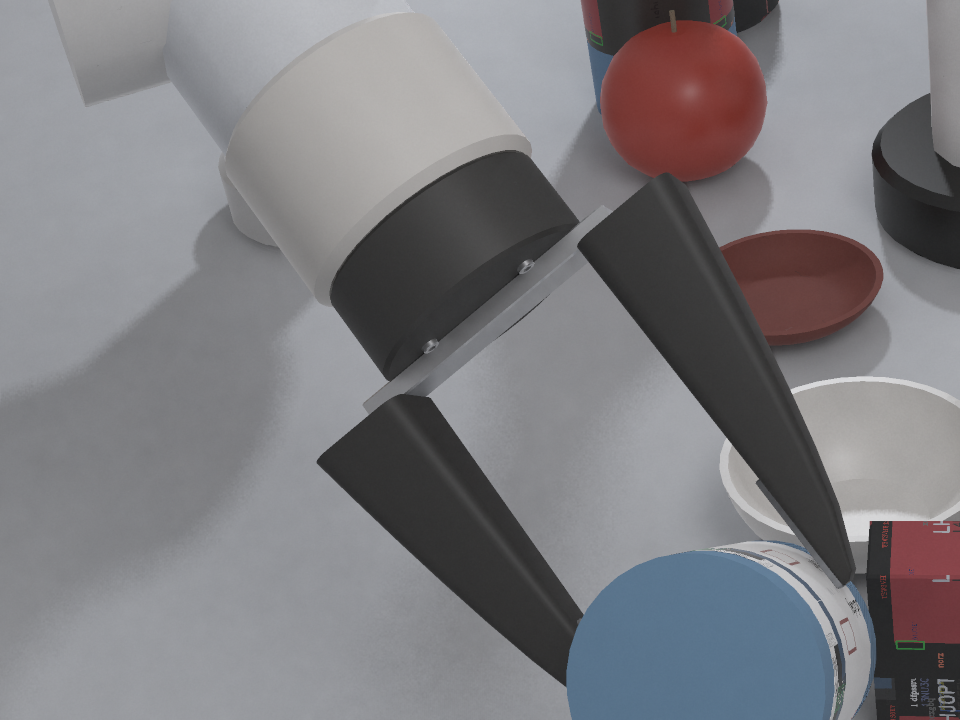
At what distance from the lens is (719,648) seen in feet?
1.37

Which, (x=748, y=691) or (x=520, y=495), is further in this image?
(x=520, y=495)

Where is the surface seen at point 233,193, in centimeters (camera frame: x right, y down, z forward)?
(-12.0, -8.1, 91.3)

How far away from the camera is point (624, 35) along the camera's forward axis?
0.93 metres

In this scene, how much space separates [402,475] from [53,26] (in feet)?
2.61

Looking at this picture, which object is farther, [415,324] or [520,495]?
[520,495]

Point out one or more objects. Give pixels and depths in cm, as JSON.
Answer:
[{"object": "bottle", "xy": [723, 640], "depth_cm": 41.7}]

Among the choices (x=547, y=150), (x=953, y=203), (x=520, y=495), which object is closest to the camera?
(x=520, y=495)

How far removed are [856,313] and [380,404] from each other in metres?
0.30

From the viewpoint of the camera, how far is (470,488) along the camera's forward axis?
1.650 ft

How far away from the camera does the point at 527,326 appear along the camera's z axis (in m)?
0.82

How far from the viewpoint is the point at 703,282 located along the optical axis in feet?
1.58

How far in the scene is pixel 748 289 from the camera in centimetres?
80.6

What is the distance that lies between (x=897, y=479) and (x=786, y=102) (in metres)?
0.32

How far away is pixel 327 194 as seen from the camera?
49.4 centimetres

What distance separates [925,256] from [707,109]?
123 millimetres

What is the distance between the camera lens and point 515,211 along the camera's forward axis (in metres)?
0.49

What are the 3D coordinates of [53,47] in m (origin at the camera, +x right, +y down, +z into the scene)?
(-0.269, -0.197, 1.185)
